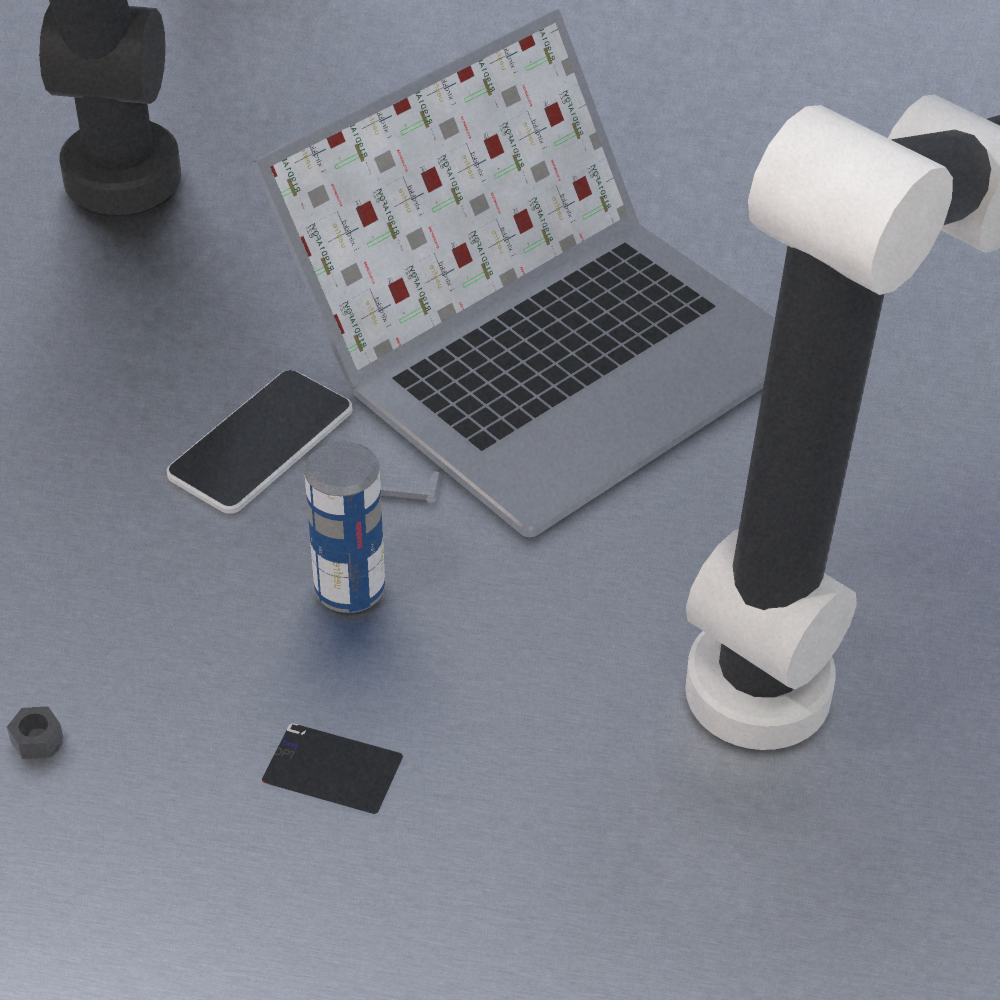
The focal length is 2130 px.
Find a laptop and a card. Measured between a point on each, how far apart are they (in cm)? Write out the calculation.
Laptop: at (508, 281), depth ≈ 180.6 cm
Card: at (333, 768), depth ≈ 148.0 cm
Offset in the image plane ≈ 39.2 cm
Depth offset = 180.6 - 148.0 = 32.6 cm
Distance = √(offset in the image plane² + depth offset²) = √(39.2² + 32.6²) = 51.0 cm
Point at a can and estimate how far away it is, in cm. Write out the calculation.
Position in the image: (345, 526)
Edge pixels: (309, 529), (381, 525)
Size in pixels = √((381 - 309)² + (529 - 525)²) = 72 px
Physical size ≈ 5.1 cm
Depth = focal length × physical size / size in pixels = 2130 × 5.1 / 72 = 150.9 cm
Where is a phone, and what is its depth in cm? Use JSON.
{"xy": [259, 441], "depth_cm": 169.1}
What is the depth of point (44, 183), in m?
1.929
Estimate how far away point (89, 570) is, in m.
1.607
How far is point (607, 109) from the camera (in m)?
2.012
